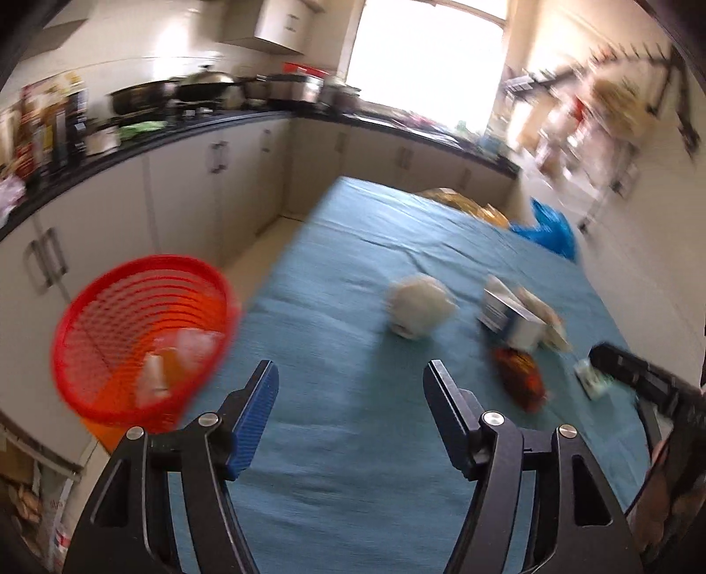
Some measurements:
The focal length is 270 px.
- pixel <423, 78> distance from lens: 153.9 cm
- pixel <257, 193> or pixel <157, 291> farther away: Pixel <257, 193>
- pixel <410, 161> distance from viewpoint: 145.3 cm
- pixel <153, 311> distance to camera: 27.3 cm
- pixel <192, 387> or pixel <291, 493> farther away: Pixel <192, 387>
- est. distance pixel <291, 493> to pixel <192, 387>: 9.8 cm
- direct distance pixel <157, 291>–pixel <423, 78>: 222.5 cm
